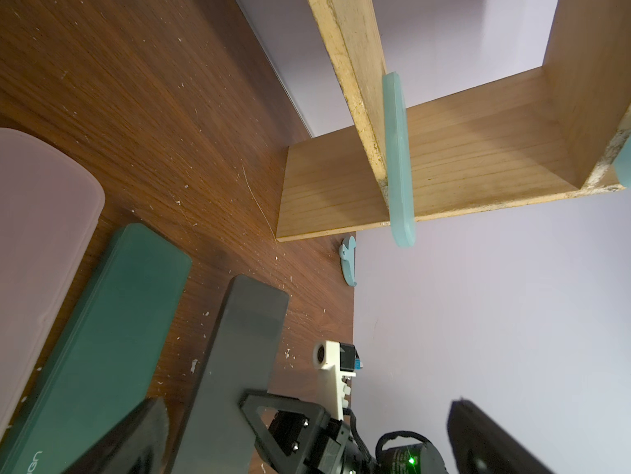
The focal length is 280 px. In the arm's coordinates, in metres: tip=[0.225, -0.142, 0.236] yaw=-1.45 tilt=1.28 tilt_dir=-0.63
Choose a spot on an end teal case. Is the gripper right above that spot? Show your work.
End teal case: at (95, 378)
Where the gripper would land: (21, 380)
Error right in the picture ~ 0.040 m
Error up in the picture ~ -0.003 m
Picture right, in the arm's axes = (cos(yaw), sin(yaw)) = (cos(-1.45), sin(-1.45)) = (0.121, -0.993)
Picture up, in the arm's axes = (-sin(yaw), cos(yaw)) = (0.993, 0.121)
Move = error right * picture right + error up * picture up = 0.040 * (0.121, -0.993) + (-0.003) * (0.993, 0.121) = (0.002, -0.040) m
Goal = tip + move = (0.225, -0.142) + (0.002, -0.040) = (0.227, -0.182) m
Distance to move = sqrt(0.002**2 + (-0.040)**2) = 0.040 m
Lined up (within 0.02 m)? 0.040 >= 0.02, so no
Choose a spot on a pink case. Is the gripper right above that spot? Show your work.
Pink case: at (10, 214)
Where the gripper would land: (21, 380)
Error right in the picture ~ -0.027 m
Error up in the picture ~ 0.095 m
Picture right, in the arm's axes = (cos(yaw), sin(yaw)) = (cos(-1.45), sin(-1.45)) = (0.121, -0.993)
Picture up, in the arm's axes = (-sin(yaw), cos(yaw)) = (0.993, 0.121)
Move = error right * picture right + error up * picture up = -0.027 * (0.121, -0.993) + 0.095 * (0.993, 0.121) = (0.091, 0.038) m
Goal = tip + move = (0.225, -0.142) + (0.091, 0.038) = (0.316, -0.104) m
Distance to move = sqrt(0.091**2 + 0.038**2) = 0.099 m
Lined up (within 0.02 m)? 0.099 >= 0.02, so no
